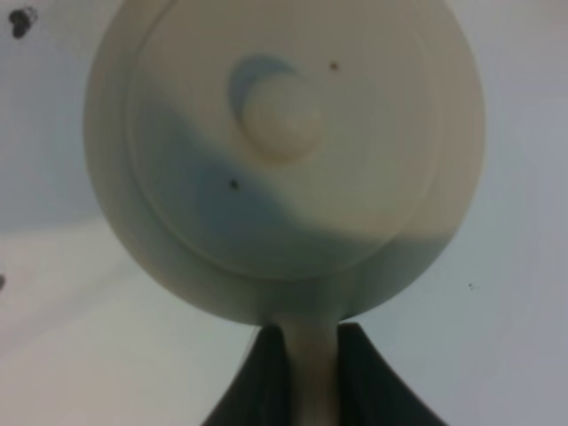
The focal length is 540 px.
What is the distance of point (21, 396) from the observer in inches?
9.23

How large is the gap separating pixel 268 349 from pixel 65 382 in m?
0.184

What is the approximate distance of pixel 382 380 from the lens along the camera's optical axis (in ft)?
0.297

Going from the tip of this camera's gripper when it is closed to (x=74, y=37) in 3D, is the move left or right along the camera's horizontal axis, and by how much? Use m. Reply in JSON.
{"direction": "left", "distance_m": 0.073}

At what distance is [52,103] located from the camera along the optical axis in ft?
0.621

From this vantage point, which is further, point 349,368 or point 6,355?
point 6,355

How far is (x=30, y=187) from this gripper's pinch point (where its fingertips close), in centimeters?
13.2

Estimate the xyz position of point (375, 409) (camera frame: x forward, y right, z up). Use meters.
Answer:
(0.082, 0.014, -0.030)

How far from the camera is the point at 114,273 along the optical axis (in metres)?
0.247

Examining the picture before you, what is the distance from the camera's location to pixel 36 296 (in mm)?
224

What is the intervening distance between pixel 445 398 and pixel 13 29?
0.280 metres

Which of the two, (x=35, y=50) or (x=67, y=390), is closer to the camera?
(x=35, y=50)

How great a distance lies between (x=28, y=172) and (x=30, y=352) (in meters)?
0.080

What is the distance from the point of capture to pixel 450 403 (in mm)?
315

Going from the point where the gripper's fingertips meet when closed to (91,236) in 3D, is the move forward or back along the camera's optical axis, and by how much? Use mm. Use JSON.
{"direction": "forward", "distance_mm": 118}

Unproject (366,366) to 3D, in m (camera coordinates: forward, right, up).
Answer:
(0.095, 0.014, -0.027)

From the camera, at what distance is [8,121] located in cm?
18.0

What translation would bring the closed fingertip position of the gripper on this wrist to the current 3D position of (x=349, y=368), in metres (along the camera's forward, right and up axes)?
(-0.024, 0.009, 0.002)

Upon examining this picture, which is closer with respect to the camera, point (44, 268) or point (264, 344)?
point (264, 344)

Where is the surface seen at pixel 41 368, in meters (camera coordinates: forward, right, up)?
(0.235, -0.105, -0.067)

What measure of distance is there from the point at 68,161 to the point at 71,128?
1.5 cm

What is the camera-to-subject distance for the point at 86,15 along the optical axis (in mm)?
180

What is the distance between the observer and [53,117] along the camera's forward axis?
0.192 metres

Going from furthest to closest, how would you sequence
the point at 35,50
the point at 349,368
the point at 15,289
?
the point at 15,289
the point at 35,50
the point at 349,368

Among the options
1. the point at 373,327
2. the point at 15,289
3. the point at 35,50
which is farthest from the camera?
the point at 373,327

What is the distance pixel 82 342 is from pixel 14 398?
3.4 cm
